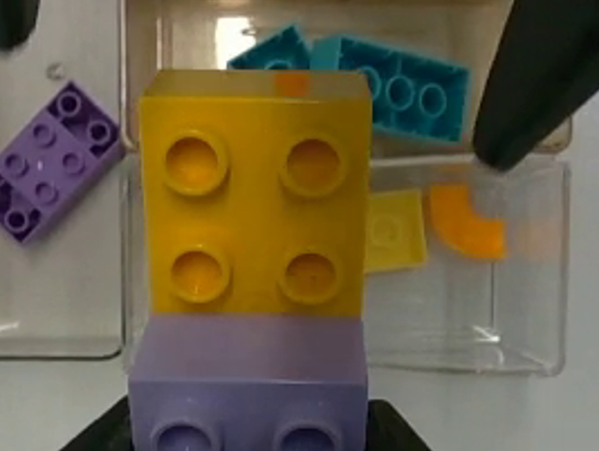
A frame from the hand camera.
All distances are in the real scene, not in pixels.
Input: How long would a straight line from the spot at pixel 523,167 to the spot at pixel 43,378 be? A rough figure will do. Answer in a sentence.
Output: The segment joining the spot at pixel 523,167 and the spot at pixel 43,378 has a length of 22 centimeters.
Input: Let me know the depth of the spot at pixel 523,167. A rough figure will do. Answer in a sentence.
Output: Judging by eye, the spot at pixel 523,167 is 34 centimeters from the camera.
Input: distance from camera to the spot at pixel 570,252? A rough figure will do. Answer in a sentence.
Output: In camera coordinates, the spot at pixel 570,252 has a depth of 38 centimeters.
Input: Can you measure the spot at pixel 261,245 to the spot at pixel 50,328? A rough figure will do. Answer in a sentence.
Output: Taking depth into account, the spot at pixel 261,245 and the spot at pixel 50,328 are 26 centimeters apart.
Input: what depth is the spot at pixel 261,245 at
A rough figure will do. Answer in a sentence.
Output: Along the camera's viewing axis, the spot at pixel 261,245 is 13 centimeters out.
